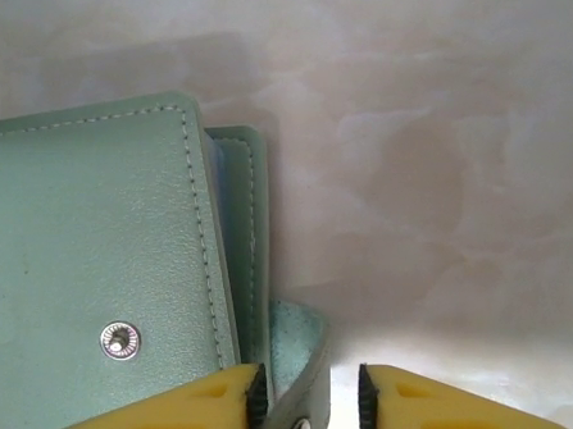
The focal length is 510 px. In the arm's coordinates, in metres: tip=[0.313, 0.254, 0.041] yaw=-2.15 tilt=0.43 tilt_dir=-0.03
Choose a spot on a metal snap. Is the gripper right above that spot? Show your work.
Metal snap: pixel (118, 337)
Going straight down, the gripper lands at: (332, 352)
Gap right in the image ≈ -0.045 m
Gap up in the image ≈ 0.004 m
Image right, in the arm's axes = (cos(yaw), sin(yaw)) = (cos(-2.15), sin(-2.15)) = (-0.547, -0.837)
Image up, in the arm's axes = (-sin(yaw), cos(yaw)) = (0.837, -0.547)
Move = gap right × image right + gap up × image up = -0.045 × (-0.547, -0.837) + 0.004 × (0.837, -0.547) = (0.028, 0.035) m
New position = tip + move = (0.313, 0.254) + (0.028, 0.035) = (0.341, 0.289) m
Length of the move = √(0.028² + 0.035²) = 0.045 m
Lined up (within 0.02 m)? 0.045 ≥ 0.02, so no
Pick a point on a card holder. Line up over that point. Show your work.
Card holder: pixel (118, 254)
Going straight down, the gripper lands at: (332, 352)
Gap right in the image ≈ -0.044 m
Gap up in the image ≈ 0.022 m
Image right, in the arm's axes = (cos(yaw), sin(yaw)) = (cos(-2.15), sin(-2.15)) = (-0.547, -0.837)
Image up, in the arm's axes = (-sin(yaw), cos(yaw)) = (0.837, -0.547)
Move = gap right × image right + gap up × image up = -0.044 × (-0.547, -0.837) + 0.022 × (0.837, -0.547) = (0.042, 0.025) m
New position = tip + move = (0.313, 0.254) + (0.042, 0.025) = (0.355, 0.279) m
Length of the move = √(0.042² + 0.025²) = 0.049 m
Lined up already (within 0.02 m)? 0.049 ≥ 0.02, so no
